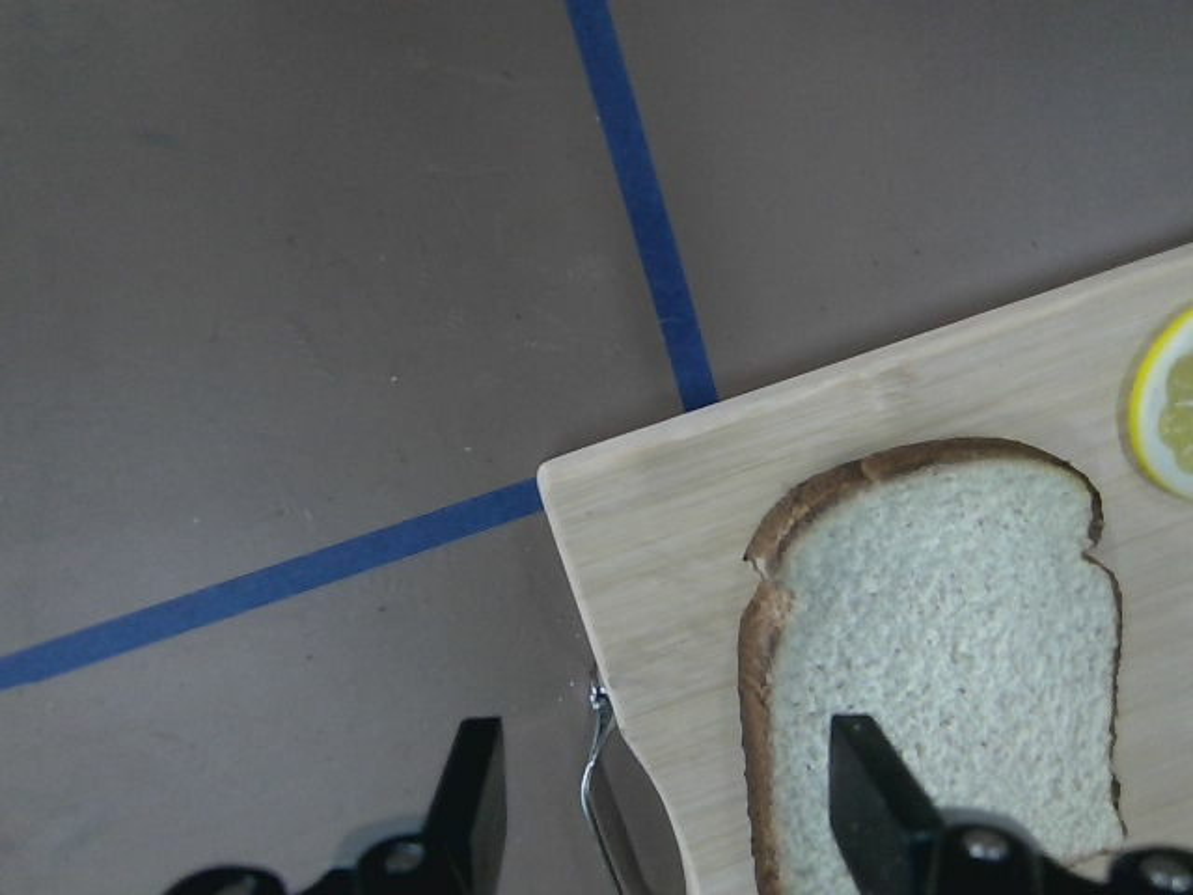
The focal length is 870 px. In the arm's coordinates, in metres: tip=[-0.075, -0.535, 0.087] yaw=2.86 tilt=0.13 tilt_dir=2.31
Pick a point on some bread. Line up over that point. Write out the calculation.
Bread: at (934, 597)
Going straight down, the gripper lands at: (613, 613)
Error right in the picture ≈ 0.084 m
Error up in the picture ≈ 0.004 m
Picture right, in the arm's axes = (cos(yaw), sin(yaw)) = (cos(2.86), sin(2.86)) = (-0.961, 0.278)
Picture up, in the arm's axes = (-sin(yaw), cos(yaw)) = (-0.278, -0.961)
Move = error right × picture right + error up × picture up = 0.084 × (-0.961, 0.278) + 0.004 × (-0.278, -0.961) = (-0.082, 0.020) m
Goal = tip + move = (-0.075, -0.535) + (-0.082, 0.020) = (-0.157, -0.515) m
Distance to move = √((-0.082)² + 0.020²) = 0.084 m
Lined up before the move (within 0.02 m)? 0.084 ≥ 0.02, so no
